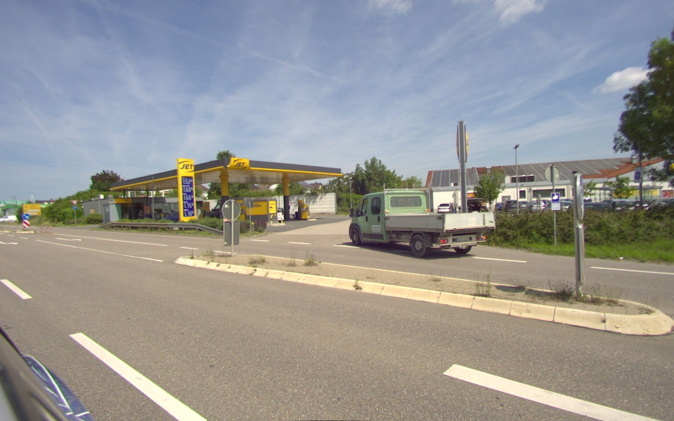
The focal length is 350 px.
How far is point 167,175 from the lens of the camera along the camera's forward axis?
37.5 meters

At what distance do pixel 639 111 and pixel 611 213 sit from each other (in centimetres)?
526

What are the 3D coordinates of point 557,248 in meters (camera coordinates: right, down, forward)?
(7.75, 1.32, 12.02)

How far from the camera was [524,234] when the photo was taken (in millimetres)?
13444

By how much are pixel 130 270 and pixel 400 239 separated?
8.38 metres

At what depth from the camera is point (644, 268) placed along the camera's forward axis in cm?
836

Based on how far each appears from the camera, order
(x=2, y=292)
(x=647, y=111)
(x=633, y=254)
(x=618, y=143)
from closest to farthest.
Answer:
(x=2, y=292)
(x=633, y=254)
(x=647, y=111)
(x=618, y=143)

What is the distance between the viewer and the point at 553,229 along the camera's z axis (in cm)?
1282

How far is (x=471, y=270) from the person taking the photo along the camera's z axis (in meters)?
8.46

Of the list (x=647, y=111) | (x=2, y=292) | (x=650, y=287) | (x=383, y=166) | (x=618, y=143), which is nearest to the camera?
(x=650, y=287)

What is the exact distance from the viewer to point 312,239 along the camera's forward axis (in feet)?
63.1

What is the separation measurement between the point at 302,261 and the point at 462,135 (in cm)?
1318

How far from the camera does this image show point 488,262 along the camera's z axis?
9666 mm

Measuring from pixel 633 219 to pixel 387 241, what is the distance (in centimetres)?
843

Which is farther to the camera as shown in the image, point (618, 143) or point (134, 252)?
point (618, 143)

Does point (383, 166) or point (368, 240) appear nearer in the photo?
point (368, 240)

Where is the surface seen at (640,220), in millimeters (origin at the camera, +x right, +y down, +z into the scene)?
(10545, 372, 11962)

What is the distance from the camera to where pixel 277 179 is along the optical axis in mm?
41560

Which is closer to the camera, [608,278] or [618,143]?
[608,278]

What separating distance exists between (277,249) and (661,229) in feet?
44.2

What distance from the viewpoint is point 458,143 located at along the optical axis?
62.6 feet

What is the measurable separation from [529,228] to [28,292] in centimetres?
1504

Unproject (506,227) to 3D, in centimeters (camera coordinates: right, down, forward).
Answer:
(518, 52, 1042)
